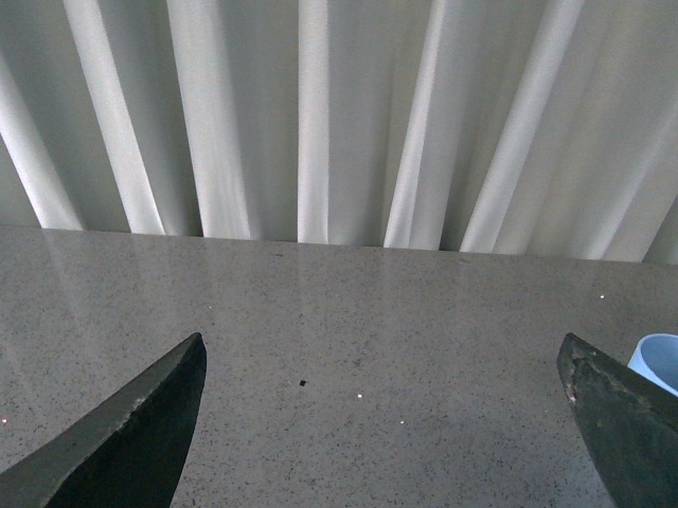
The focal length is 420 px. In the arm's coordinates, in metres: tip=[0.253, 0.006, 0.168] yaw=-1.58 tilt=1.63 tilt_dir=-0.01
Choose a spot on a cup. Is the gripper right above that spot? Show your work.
Cup: pixel (662, 360)
Where the gripper would land: below the image
Gap right in the image: about 0.275 m
Gap up in the image: about 0.203 m
Image right, in the arm's axes = (cos(yaw), sin(yaw)) = (cos(-1.58), sin(-1.58)) = (-0.009, -1.000)
Image up, in the arm's axes = (-sin(yaw), cos(yaw)) = (1.000, -0.009)
Move = gap right * image right + gap up * image up = 0.275 * (-0.009, -1.000) + 0.203 * (1.000, -0.009) = (0.201, -0.277) m
Goal = tip + move = (0.253, 0.006) + (0.201, -0.277) = (0.454, -0.271) m
Length of the move = sqrt(0.201^2 + (-0.277)^2) = 0.342 m
Lined up (within 0.02 m)? 0.342 >= 0.02, so no
